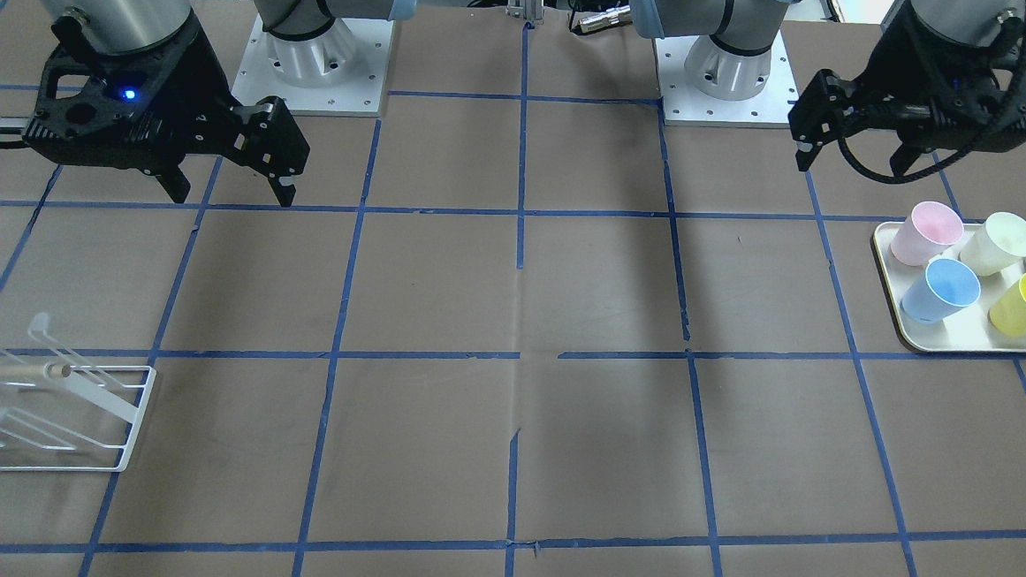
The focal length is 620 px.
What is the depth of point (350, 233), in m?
0.942
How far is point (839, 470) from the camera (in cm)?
79.7
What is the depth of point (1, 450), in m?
0.749
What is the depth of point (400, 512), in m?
0.744
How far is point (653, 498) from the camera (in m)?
0.768
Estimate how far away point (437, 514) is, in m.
0.746
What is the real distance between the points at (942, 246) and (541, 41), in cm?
76.5
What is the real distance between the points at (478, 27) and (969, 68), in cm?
92.7
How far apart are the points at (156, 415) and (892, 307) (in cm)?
102.4
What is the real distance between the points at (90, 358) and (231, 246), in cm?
22.6
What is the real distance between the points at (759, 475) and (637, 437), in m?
0.162
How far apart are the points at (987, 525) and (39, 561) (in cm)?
112.4
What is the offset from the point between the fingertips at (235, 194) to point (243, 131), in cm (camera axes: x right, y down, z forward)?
4.7, -3.9, -7.6
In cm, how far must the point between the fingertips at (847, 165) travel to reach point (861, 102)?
9.8
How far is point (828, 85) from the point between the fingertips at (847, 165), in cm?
12.0
